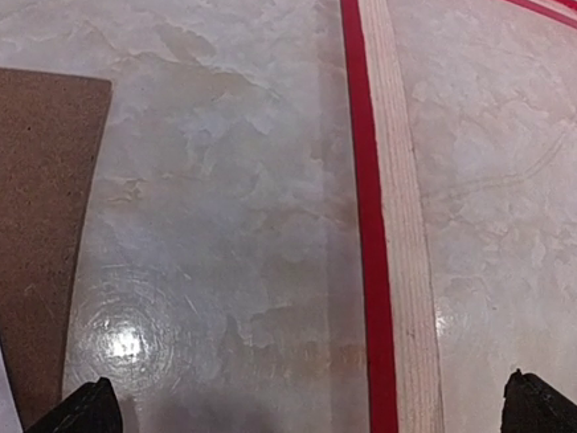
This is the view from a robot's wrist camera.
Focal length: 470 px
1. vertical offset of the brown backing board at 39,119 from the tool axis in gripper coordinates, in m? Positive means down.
-0.042
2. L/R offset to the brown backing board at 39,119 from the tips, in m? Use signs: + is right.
-0.094
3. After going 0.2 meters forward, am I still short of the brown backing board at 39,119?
No
